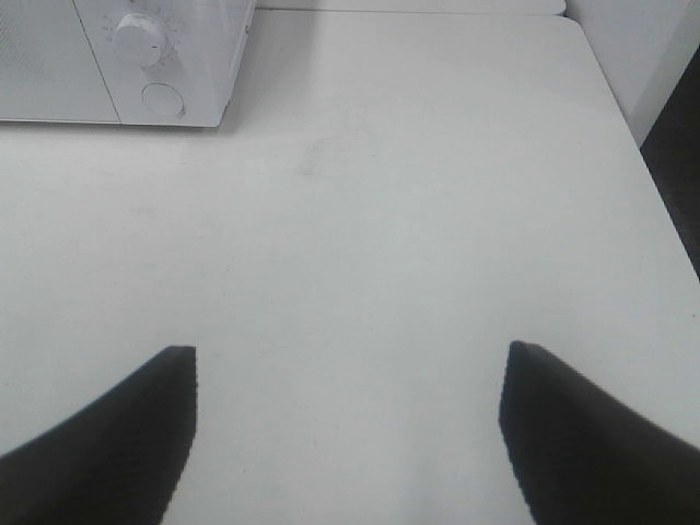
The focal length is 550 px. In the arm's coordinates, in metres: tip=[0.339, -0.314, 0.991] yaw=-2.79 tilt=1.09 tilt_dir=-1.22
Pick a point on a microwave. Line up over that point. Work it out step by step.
Microwave: pixel (164, 66)
Going straight down, the gripper lands: below the picture
Offset right in the picture ~ -0.147 m
Offset up in the picture ~ 0.355 m
Picture right, in the arm's axes = (cos(yaw), sin(yaw)) = (cos(-2.79), sin(-2.79)) = (-0.939, -0.344)
Picture up, in the arm's axes = (-sin(yaw), cos(yaw)) = (0.344, -0.939)
Move = offset right * picture right + offset up * picture up = -0.147 * (-0.939, -0.344) + 0.355 * (0.344, -0.939) = (0.260, -0.283) m
Goal = tip + move = (0.339, -0.314) + (0.260, -0.283) = (0.599, -0.597) m
Distance to move = sqrt(0.260**2 + (-0.283)**2) = 0.384 m
Already lined up (within 0.02 m)? 0.384 >= 0.02, so no
